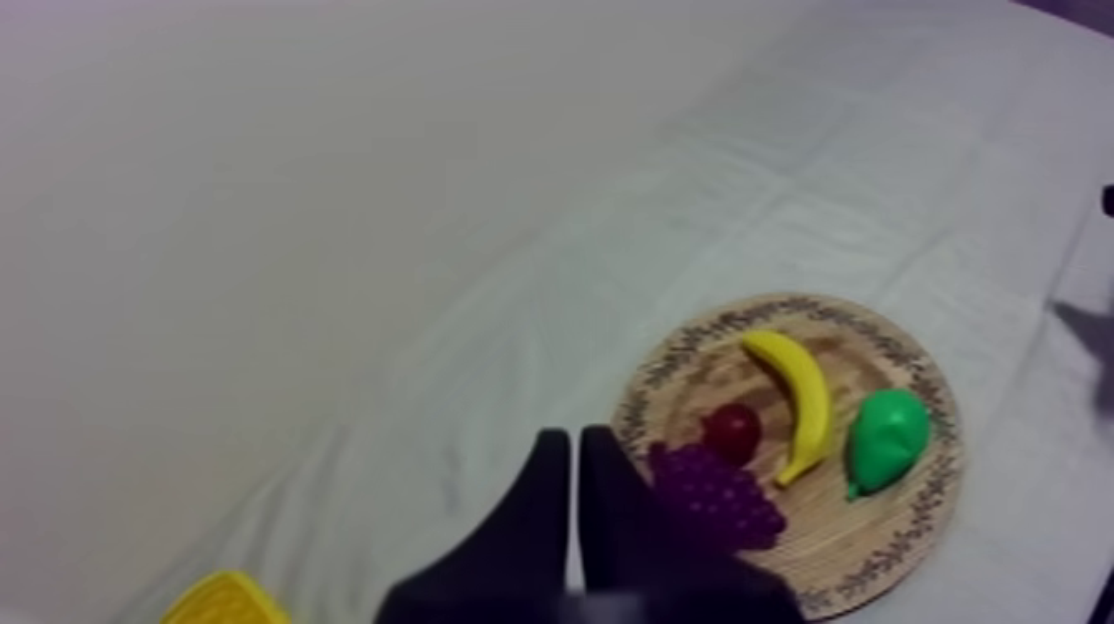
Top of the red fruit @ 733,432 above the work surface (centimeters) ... 4.4
